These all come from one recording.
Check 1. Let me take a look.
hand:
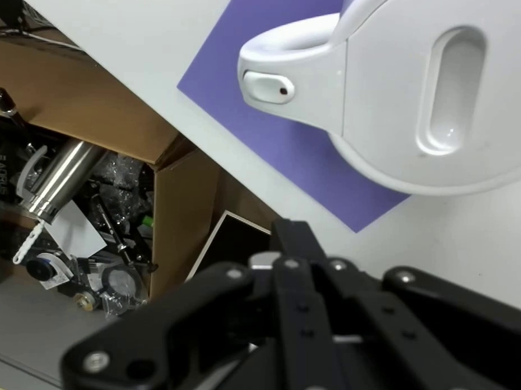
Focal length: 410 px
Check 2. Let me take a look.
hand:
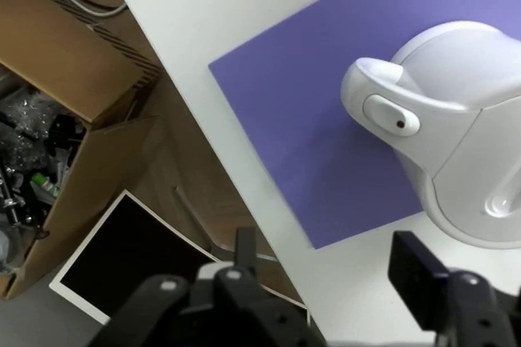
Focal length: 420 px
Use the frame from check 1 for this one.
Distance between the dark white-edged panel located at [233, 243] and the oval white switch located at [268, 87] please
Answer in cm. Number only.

104

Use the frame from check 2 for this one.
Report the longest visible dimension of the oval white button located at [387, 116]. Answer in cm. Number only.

4

